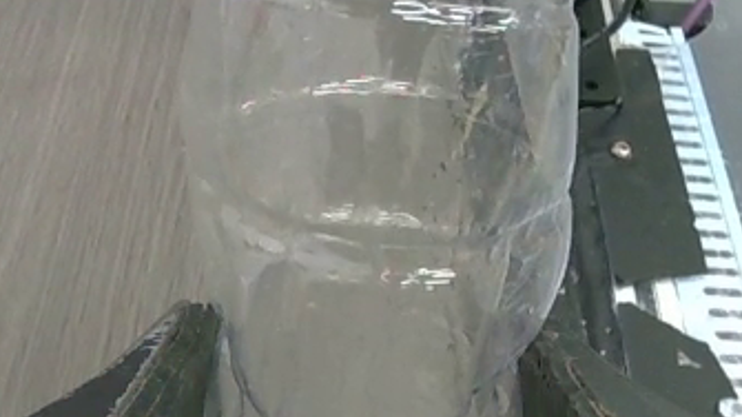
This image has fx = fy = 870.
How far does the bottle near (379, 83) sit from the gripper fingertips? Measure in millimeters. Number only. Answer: 61
